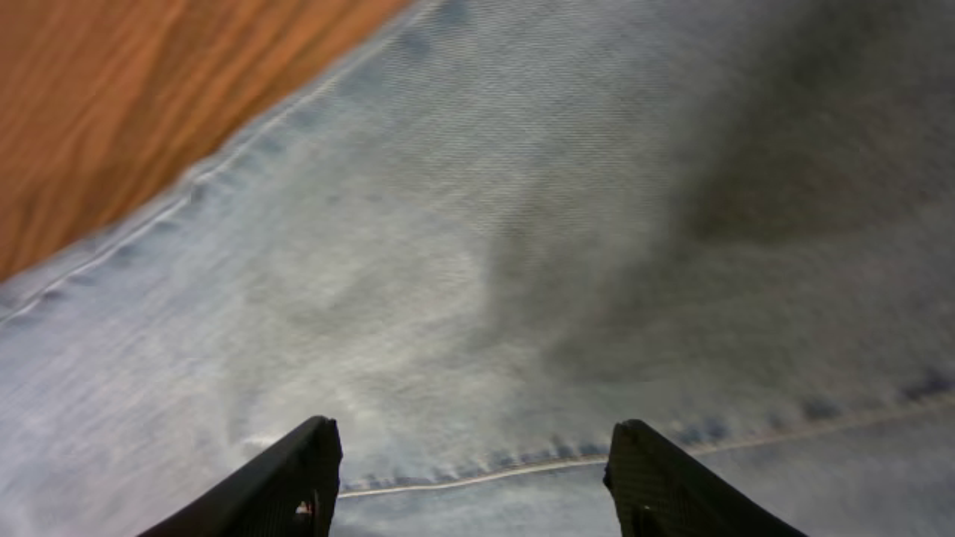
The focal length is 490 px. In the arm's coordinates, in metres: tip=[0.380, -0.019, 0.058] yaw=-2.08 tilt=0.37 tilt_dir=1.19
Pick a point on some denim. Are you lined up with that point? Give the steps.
Denim: at (582, 221)
Going straight down, the gripper lands at: (552, 286)
Gap right in the image ≈ 0.007 m
Gap up in the image ≈ 0.024 m
Image right, in the arm's axes = (cos(yaw), sin(yaw)) = (cos(-2.08), sin(-2.08)) = (-0.487, -0.873)
Image up, in the arm's axes = (-sin(yaw), cos(yaw)) = (0.873, -0.487)
Move = gap right · image right + gap up · image up = 0.007 · (-0.487, -0.873) + 0.024 · (0.873, -0.487) = (0.018, -0.018) m
Target = tip + move = (0.380, -0.019) + (0.018, -0.018) = (0.398, -0.037) m
Distance to move = √(0.018² + (-0.018)²) = 0.025 m
Lined up (within 0.02 m)? 0.025 ≥ 0.02, so no
